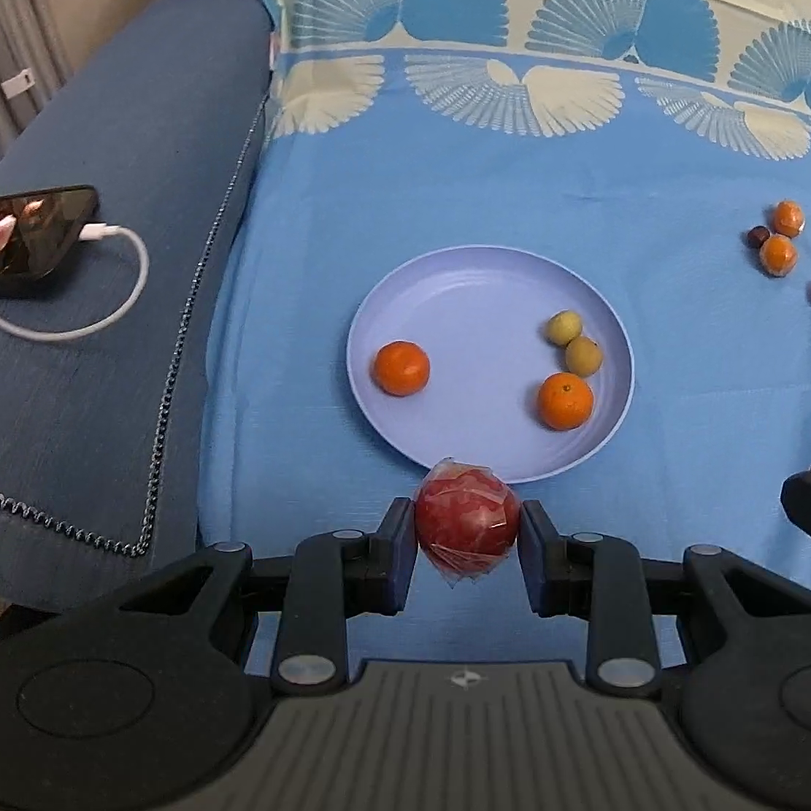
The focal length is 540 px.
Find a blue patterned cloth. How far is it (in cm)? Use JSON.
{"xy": [631, 185], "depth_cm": 52.0}
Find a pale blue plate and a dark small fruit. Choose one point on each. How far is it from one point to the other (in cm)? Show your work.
Pale blue plate: pixel (465, 302), depth ~ 41.5 cm
Dark small fruit: pixel (757, 236), depth ~ 47.4 cm
Gap across the image ~ 30.0 cm
Depth gap = 47.4 - 41.5 = 5.9 cm
Distance = sqrt(gap across the image**2 + depth gap**2) = sqrt(30.0**2 + 5.9**2) = 30.6 cm
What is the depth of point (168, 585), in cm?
7.7
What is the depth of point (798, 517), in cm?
14.3
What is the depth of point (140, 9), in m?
0.63
